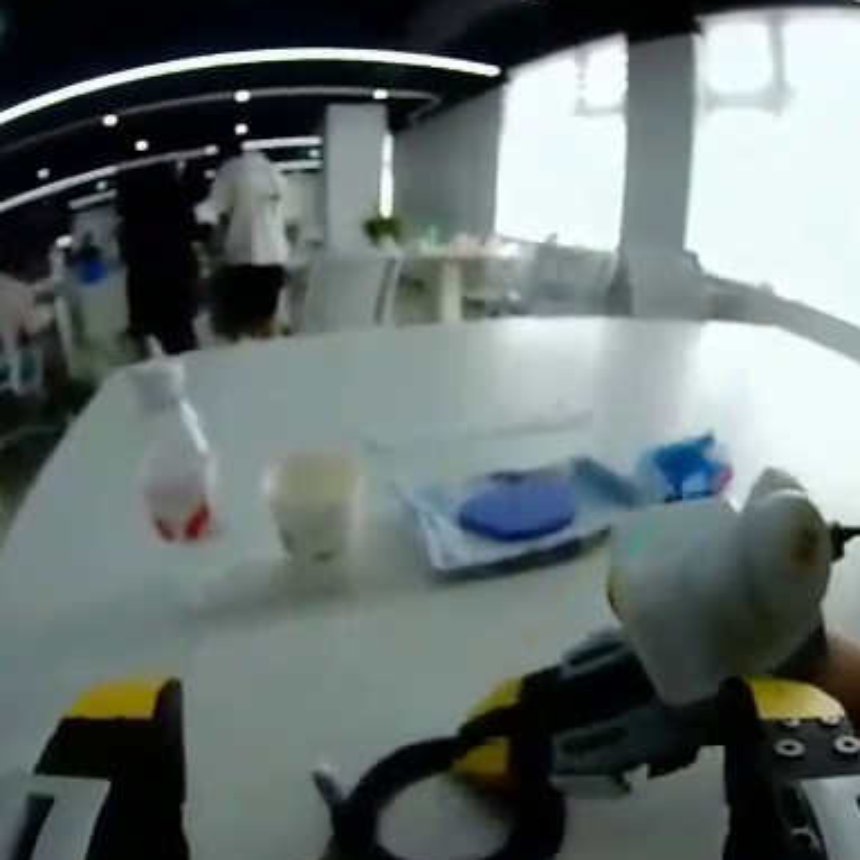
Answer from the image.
Straight-line distance, the bottle seen at (178, 461) to the cup seen at (313, 488)? Use cm. Tell me briefly. -> ~10.5 centimeters
teleop here, will the cup seen at (313, 488) fit between the pads at 4 centimeters open? -> nope
ok so the cup seen at (313, 488) and the bottle seen at (178, 461), which one is further away from the camera in this shot
Tell me briefly. -> The cup is the farther one.
